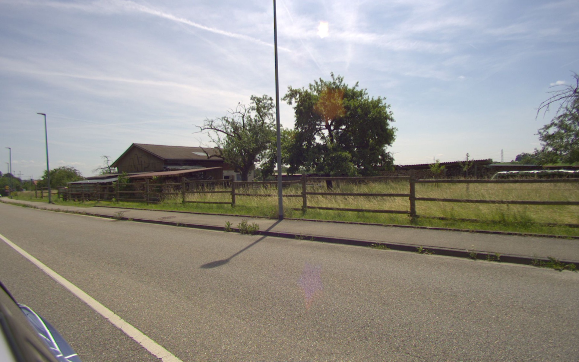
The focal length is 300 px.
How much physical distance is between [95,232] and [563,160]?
82.8 feet

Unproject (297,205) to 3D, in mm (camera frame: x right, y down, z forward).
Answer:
(514, 990, 12112)

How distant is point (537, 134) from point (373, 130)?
12.0 meters

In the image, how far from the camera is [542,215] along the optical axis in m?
7.44

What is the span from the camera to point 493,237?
6.57 metres

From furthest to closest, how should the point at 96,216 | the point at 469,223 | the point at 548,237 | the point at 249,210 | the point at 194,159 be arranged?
the point at 194,159 > the point at 96,216 > the point at 249,210 > the point at 469,223 > the point at 548,237

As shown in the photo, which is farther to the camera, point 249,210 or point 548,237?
point 249,210

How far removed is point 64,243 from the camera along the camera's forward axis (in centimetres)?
832

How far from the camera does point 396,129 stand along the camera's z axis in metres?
20.1

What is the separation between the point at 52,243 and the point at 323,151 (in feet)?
45.6

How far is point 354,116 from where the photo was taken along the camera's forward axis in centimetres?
1946

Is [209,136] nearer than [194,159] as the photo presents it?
Yes

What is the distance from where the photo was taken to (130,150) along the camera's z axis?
40.5 m

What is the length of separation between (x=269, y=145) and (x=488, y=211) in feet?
56.8

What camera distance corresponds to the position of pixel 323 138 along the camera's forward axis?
2190cm

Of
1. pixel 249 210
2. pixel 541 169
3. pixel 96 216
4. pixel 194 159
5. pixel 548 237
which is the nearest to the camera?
pixel 548 237

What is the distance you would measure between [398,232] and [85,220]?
14.1 metres

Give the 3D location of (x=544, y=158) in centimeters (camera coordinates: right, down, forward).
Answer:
(1726, -139, 2004)

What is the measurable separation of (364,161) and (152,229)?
1323cm

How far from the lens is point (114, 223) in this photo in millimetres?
12845

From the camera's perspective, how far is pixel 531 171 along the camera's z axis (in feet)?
75.3

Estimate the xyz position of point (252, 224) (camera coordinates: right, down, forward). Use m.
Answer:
(-1.05, 1.42, 9.76)

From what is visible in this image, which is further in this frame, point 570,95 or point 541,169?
point 541,169
